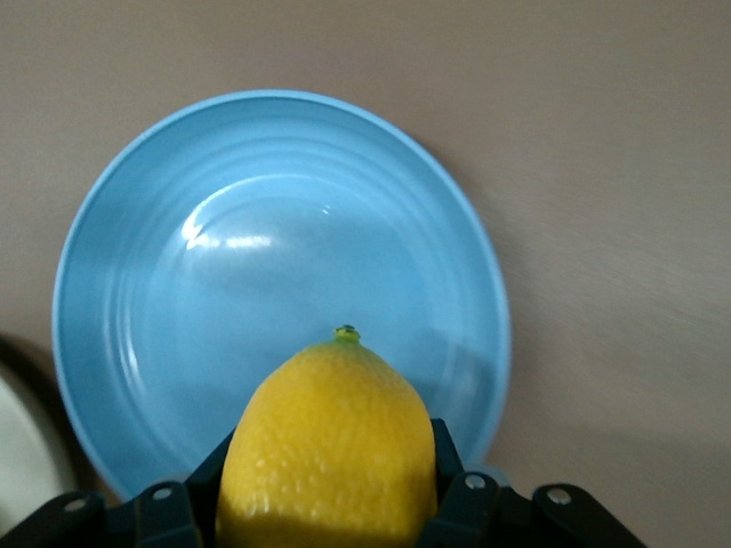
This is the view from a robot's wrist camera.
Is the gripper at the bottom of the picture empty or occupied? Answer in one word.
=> Occupied
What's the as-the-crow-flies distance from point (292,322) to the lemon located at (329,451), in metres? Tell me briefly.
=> The distance is about 0.095 m.
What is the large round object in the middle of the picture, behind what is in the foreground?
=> It is a blue plate.
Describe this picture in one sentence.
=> A black gripper holds a yellow lemon above a shiny blue plate on a plain brownish surface, with part of a pale round object at the left edge.
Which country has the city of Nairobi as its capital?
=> Nairobi is the capital of Kenya.
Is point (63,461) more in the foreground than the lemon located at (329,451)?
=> nope
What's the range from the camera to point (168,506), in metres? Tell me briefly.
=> 0.103 m or so.
